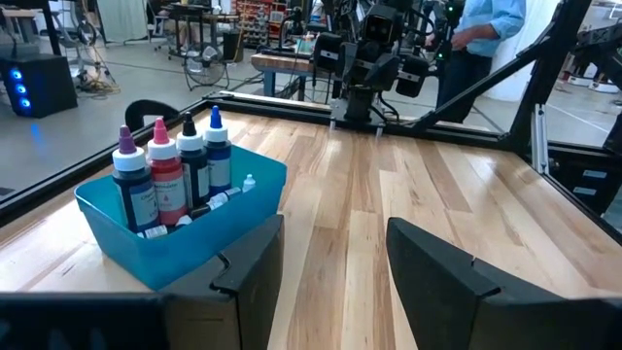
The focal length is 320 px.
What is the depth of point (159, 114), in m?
0.643
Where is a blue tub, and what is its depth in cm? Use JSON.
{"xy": [158, 259], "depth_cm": 25.2}
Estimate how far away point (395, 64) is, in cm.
49.4
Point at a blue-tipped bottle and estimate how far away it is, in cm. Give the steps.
Location: (217, 142)
Edge pixels: (214, 106), (222, 191)
Span in pixels = √((222 - 214)² + (191 - 106)²) = 85 px
Physical span ≈ 10.8 cm
Distance = focal length × physical span / span in pixels = 320 × 10.8 / 85 = 40.7 cm
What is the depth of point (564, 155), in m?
0.741
